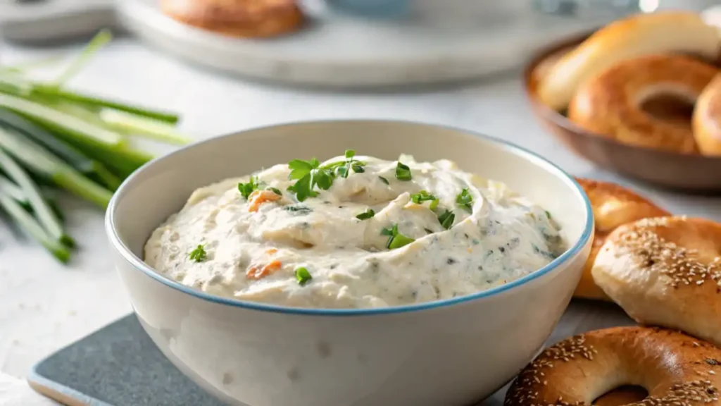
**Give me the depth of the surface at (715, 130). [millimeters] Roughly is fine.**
679

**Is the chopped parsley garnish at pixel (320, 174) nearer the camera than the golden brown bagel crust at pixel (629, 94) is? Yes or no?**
yes

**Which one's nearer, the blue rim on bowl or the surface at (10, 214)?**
blue rim on bowl

